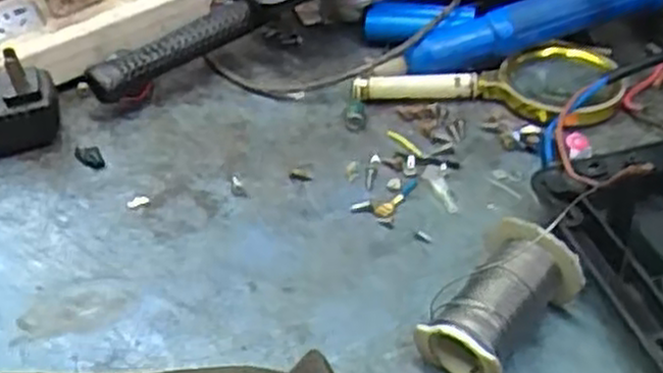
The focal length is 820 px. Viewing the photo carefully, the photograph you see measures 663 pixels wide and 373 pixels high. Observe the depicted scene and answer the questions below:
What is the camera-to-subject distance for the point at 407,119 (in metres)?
0.463

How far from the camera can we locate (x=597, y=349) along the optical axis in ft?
1.117

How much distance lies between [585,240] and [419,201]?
0.087 meters

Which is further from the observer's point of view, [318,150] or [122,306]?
[318,150]

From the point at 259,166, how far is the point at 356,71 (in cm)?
8.2

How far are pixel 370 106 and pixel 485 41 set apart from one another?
0.248ft

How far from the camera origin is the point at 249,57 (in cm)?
52.2

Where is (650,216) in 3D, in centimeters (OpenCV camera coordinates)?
(14.8, 1.4, 38.1)

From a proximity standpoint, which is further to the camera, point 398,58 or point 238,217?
point 398,58

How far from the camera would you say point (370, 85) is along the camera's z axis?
472 millimetres

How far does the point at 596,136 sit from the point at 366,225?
143 millimetres

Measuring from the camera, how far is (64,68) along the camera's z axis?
0.489 metres

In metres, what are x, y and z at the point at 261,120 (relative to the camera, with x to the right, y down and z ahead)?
(-0.040, -0.038, 0.470)

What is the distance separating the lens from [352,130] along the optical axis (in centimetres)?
45.5

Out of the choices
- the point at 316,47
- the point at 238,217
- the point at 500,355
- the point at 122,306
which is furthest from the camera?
the point at 316,47

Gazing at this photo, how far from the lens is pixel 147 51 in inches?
18.51

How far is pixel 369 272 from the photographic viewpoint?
37.9cm

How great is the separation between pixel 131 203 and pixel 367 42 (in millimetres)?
185

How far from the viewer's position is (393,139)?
0.451 metres

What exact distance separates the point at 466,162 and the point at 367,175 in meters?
0.053

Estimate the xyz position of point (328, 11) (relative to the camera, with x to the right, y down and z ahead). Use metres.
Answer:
(-0.002, -0.117, 0.548)

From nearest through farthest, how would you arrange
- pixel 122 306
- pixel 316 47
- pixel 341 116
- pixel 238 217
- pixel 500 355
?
1. pixel 500 355
2. pixel 122 306
3. pixel 238 217
4. pixel 341 116
5. pixel 316 47

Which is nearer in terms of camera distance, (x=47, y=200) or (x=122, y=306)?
(x=122, y=306)
